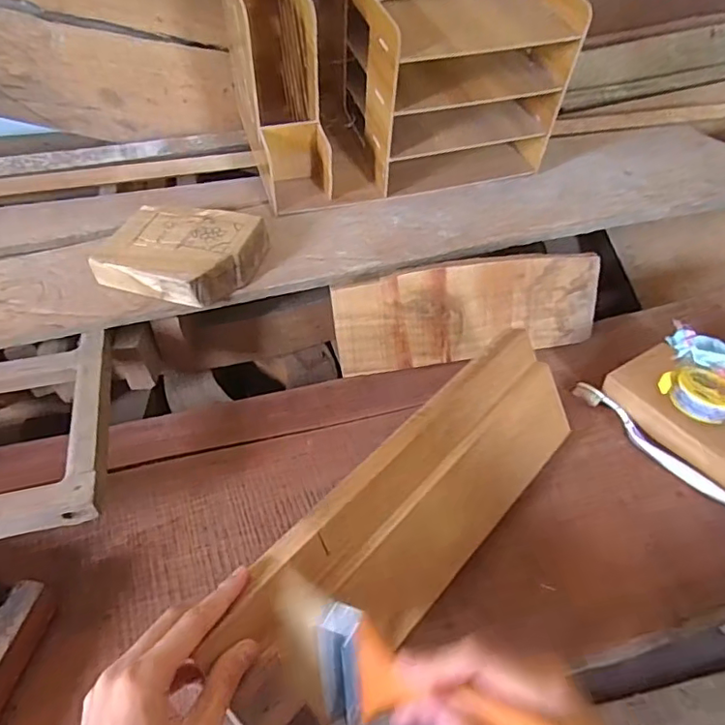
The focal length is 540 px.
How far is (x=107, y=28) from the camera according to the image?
29.48 inches

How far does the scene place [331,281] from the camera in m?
0.624

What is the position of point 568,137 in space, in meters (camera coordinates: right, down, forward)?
(0.342, -0.376, 0.900)

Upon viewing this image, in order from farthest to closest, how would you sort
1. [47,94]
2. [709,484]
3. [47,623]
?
1. [47,94]
2. [709,484]
3. [47,623]

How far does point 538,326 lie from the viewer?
2.115 feet

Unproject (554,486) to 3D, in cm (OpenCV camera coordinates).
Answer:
(18.5, 11.9, 54.5)

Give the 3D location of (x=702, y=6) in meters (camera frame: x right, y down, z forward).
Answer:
(0.650, -0.686, 1.034)

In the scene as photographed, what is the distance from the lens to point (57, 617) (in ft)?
1.510

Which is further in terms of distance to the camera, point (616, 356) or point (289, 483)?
point (616, 356)

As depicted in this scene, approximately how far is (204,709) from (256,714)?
5.7 cm

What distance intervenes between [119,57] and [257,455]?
0.635 meters

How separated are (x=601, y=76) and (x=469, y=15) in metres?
0.475

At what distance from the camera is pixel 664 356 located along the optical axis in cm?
60.1

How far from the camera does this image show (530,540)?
1.663ft

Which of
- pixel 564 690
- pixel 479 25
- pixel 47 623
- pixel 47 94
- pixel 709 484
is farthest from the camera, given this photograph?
pixel 47 94

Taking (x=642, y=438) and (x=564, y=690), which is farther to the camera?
(x=642, y=438)

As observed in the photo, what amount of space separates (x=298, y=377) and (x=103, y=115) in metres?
0.501

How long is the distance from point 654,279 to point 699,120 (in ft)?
1.018

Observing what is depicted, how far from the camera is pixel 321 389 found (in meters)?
0.640

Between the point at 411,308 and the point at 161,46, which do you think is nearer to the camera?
the point at 411,308

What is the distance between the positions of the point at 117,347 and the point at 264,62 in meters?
0.476

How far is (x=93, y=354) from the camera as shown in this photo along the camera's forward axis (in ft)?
1.817

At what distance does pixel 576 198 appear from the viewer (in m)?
0.719
